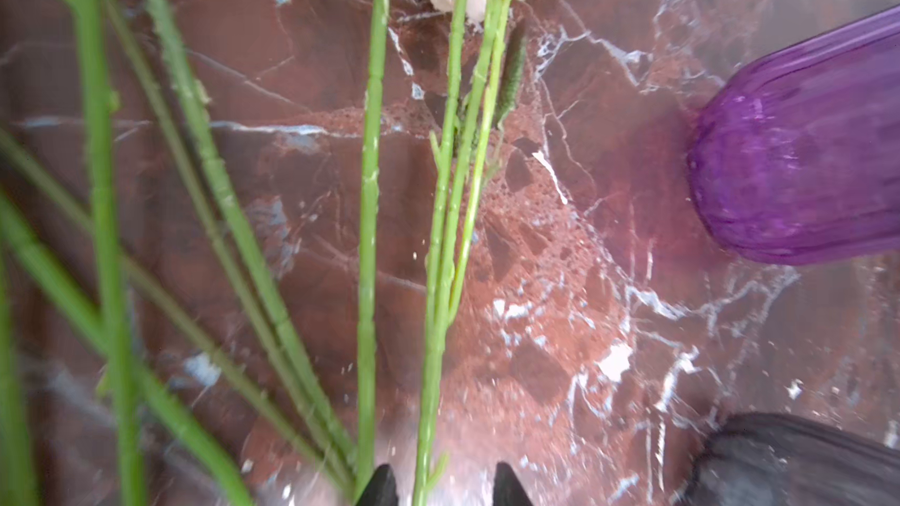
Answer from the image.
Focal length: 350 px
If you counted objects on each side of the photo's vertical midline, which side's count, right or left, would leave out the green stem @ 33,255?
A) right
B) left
A)
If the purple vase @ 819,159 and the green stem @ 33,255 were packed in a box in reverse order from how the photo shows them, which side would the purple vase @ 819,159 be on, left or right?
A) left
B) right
A)
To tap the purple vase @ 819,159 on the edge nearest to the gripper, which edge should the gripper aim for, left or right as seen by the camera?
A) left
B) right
A)
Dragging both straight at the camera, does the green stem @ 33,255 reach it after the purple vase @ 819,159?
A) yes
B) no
B)
